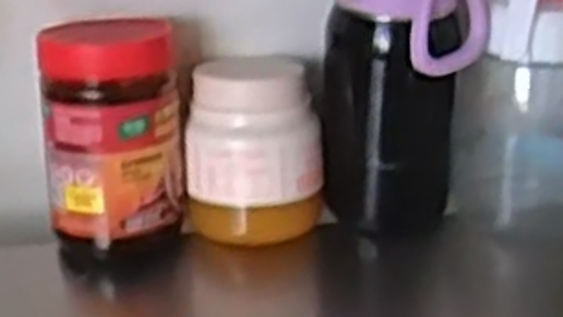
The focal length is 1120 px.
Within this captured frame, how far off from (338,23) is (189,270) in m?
0.177

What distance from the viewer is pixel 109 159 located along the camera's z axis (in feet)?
2.004

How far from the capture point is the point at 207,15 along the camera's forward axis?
0.655 meters

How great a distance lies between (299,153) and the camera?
0.637 metres

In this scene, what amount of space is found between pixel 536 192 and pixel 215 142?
0.211 metres

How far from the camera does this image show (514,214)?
690 millimetres

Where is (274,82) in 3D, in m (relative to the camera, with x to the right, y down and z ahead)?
(-0.004, -0.043, 0.632)

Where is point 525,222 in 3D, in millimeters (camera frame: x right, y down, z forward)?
(152, 40, 692)

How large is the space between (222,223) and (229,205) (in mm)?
15

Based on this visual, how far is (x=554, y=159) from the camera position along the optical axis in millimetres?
714

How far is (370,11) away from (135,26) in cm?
12.8

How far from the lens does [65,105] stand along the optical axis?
0.606 m

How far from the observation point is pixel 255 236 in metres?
0.656

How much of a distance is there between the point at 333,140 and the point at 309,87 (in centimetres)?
3.4

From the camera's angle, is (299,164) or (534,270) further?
(534,270)

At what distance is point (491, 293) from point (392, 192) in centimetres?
11.8

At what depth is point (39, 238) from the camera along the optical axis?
68.9 centimetres

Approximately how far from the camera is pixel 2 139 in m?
0.671

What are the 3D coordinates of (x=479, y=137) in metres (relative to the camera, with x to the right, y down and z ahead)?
(0.129, -0.014, 0.722)
